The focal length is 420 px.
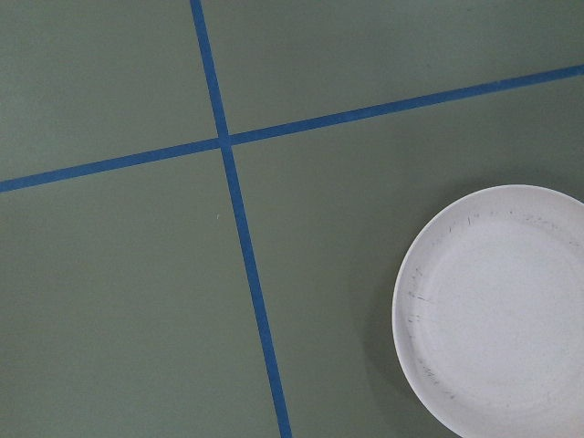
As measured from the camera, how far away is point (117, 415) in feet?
1.230

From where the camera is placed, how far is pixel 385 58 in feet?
1.330

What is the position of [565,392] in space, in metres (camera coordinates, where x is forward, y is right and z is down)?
(0.384, 0.248, 0.156)

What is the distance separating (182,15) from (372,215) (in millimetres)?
261

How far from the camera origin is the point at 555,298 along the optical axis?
39.3 centimetres

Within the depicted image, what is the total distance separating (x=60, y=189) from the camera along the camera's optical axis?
1.267 ft

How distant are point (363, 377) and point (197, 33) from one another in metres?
0.355

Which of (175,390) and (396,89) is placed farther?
(396,89)

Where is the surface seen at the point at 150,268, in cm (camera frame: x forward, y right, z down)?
(38.4, -12.9, 4.3)

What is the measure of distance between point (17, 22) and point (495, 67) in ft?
1.492

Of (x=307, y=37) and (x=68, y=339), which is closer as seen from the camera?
(x=68, y=339)

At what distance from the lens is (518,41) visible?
411 millimetres

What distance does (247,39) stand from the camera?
0.402 m

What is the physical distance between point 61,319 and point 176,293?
4.10 inches

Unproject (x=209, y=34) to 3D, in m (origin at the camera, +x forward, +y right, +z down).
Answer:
(0.401, -0.079, -0.177)

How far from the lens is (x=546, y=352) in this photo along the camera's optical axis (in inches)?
15.30

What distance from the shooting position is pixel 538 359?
0.388m

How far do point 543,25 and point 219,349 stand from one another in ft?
1.438

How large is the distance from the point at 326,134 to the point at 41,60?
0.274m

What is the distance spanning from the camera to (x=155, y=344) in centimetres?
38.0

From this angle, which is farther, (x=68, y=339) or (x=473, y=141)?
(x=473, y=141)
